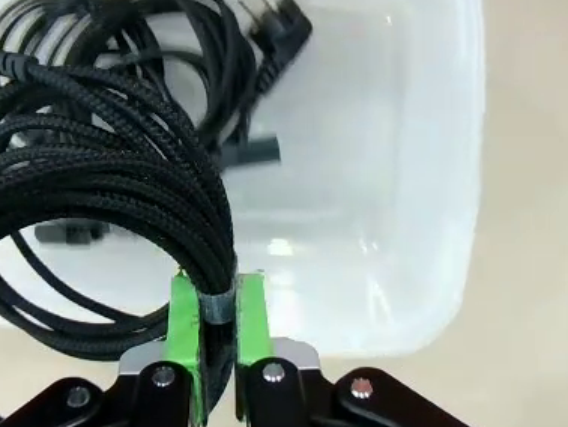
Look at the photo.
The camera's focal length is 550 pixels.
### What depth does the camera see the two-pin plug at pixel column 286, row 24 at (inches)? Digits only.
12.1

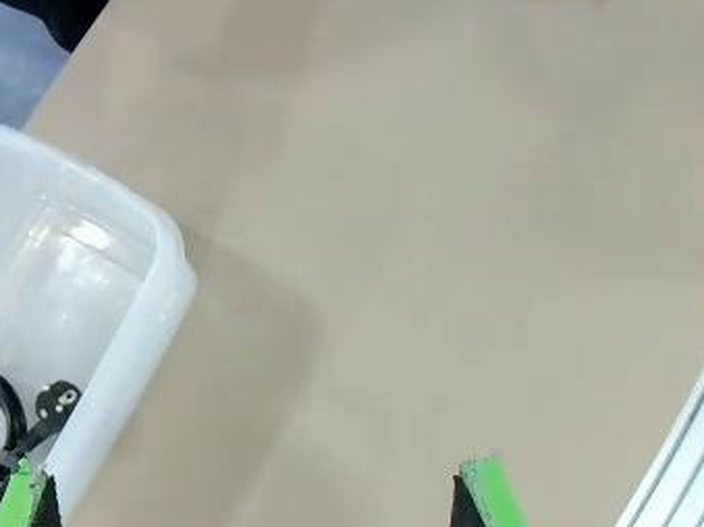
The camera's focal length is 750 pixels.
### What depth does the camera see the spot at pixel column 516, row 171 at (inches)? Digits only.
22.4

